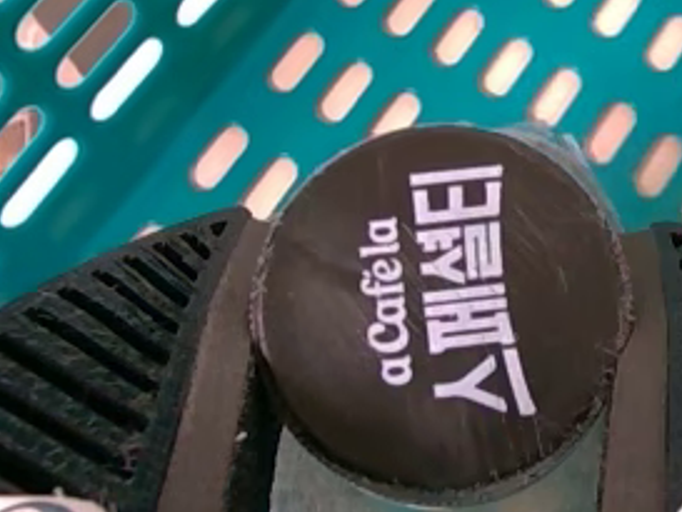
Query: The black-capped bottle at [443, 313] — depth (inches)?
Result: Around 4.0 inches.
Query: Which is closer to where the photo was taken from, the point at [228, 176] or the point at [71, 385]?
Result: The point at [71, 385].
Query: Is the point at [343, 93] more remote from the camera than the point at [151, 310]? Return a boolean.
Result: True
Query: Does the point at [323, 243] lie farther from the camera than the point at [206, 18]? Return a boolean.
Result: False
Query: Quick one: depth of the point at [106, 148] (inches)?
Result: Around 10.7 inches.
